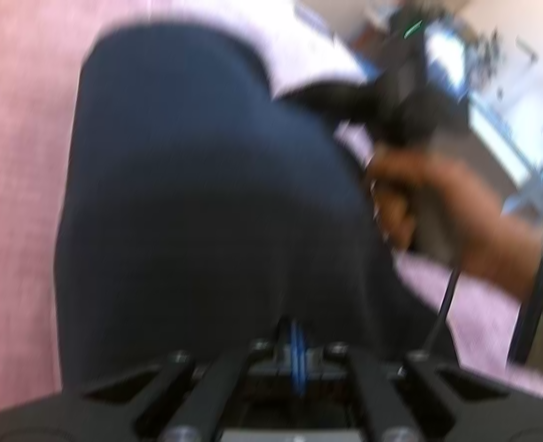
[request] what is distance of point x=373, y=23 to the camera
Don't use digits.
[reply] One hundred eighty-two centimetres
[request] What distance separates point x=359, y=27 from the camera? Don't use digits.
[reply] One hundred ninety-five centimetres
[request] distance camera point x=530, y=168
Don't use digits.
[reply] One hundred eight centimetres
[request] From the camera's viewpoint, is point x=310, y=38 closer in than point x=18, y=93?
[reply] No
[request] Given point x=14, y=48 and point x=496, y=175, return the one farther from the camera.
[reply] Point x=496, y=175
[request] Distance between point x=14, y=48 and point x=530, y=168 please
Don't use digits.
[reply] One hundred forty-one centimetres
